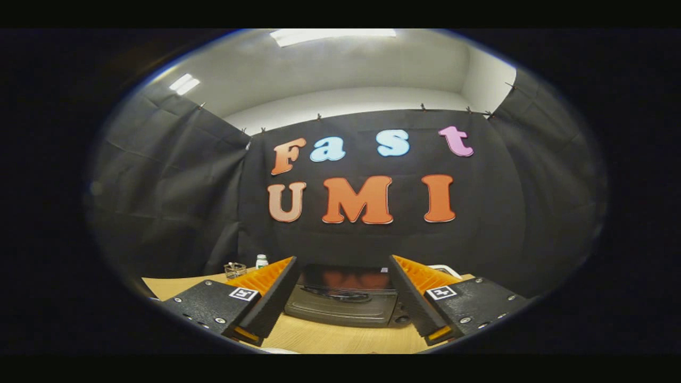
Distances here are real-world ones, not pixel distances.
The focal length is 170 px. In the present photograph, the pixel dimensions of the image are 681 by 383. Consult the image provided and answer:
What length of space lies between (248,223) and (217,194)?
13.79 inches

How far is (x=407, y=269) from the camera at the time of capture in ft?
0.373

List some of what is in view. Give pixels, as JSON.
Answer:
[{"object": "wooden table", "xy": [330, 335]}, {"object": "knob", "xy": [403, 319]}, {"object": "small glass container", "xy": [234, 269]}, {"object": "curved handle", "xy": [338, 297]}, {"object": "little white bottle", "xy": [261, 260]}]

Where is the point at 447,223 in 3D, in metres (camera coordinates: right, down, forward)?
(0.524, 0.168, 0.754)

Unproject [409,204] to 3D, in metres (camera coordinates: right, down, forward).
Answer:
(0.325, 0.055, 0.830)

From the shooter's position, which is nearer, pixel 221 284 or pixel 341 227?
pixel 221 284

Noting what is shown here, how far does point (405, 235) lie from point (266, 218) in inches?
35.20

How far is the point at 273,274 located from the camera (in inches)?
4.20

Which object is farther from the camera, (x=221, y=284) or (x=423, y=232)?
(x=423, y=232)

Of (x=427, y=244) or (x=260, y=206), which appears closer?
(x=427, y=244)

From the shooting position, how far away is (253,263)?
3.345 ft

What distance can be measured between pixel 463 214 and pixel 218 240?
1.596m

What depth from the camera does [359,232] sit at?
871mm

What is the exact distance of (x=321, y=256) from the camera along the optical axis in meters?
0.898

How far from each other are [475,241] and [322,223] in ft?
2.850

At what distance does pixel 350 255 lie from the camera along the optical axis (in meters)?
0.856

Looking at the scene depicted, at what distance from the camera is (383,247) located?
32.29 inches

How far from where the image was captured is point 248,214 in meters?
1.115
